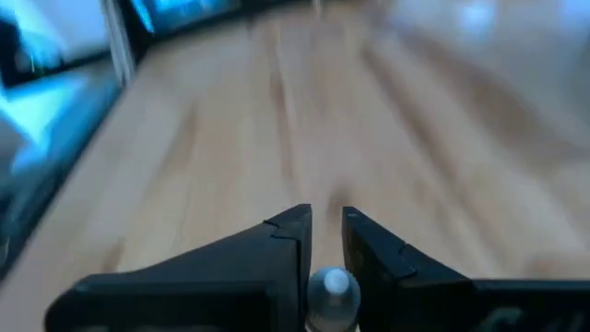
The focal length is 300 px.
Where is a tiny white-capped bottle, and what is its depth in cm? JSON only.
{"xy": [333, 286], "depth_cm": 7.1}
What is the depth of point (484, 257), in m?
0.149
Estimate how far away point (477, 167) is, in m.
0.190
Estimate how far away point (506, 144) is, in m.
0.197
